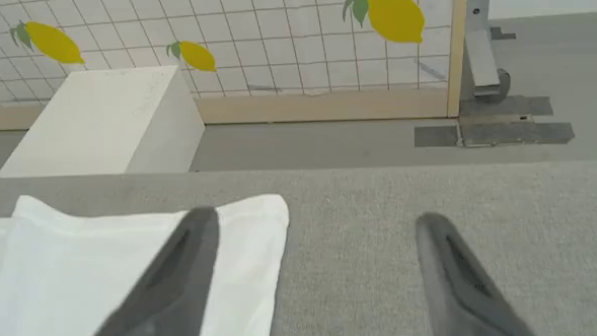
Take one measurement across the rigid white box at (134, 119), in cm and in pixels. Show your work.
Actual span ≈ 28.3 cm
Opposite edges: (33, 123), (200, 118)
Apparent span = √((200 − 33)² + (123 − 118)²) = 167 px
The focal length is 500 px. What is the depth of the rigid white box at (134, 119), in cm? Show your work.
Distance = focal length × actual span / apparent span = 500 × 28.3 / 167 = 84.7 cm
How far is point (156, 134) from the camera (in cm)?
80.5
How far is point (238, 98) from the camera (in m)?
0.92
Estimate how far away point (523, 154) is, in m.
0.78
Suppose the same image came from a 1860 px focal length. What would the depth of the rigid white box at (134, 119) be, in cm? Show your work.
Distance = focal length × actual span / apparent span = 1860 × 28.3 / 167 = 315.2 cm
